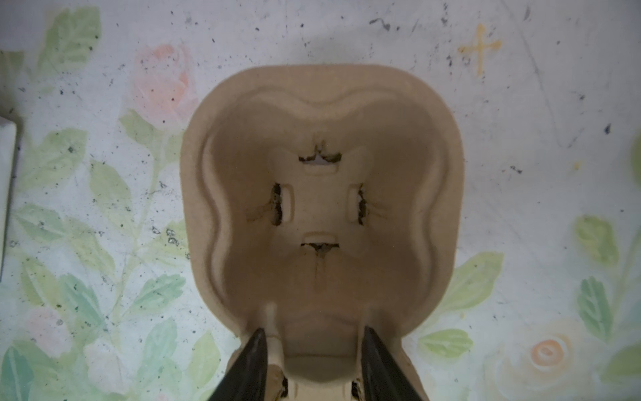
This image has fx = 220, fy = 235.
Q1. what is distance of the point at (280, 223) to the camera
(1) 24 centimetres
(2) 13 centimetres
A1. 2

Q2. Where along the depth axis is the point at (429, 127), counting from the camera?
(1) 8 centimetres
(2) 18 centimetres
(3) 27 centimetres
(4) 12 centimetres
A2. 1

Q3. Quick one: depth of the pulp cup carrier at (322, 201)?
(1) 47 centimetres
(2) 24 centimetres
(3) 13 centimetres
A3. 3

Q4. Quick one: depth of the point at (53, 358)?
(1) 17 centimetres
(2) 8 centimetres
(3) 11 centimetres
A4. 1

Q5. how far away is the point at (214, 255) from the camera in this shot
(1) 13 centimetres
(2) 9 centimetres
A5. 2

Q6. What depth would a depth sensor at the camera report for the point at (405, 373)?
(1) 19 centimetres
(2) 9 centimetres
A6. 2

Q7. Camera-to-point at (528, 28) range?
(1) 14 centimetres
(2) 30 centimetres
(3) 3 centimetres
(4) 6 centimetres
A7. 1

